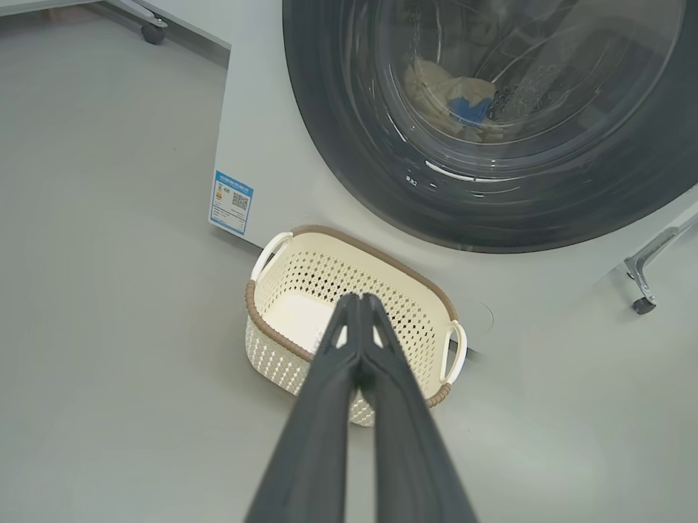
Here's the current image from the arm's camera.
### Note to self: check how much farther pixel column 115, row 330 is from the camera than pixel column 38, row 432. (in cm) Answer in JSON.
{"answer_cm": 10.5}

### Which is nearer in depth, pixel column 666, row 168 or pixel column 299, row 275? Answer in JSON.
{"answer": "pixel column 666, row 168"}

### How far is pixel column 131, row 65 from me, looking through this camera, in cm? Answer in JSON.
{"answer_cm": 95.3}

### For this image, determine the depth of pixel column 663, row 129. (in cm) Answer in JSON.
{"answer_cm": 34.1}

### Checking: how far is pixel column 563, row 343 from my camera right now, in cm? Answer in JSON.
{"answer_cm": 82.1}

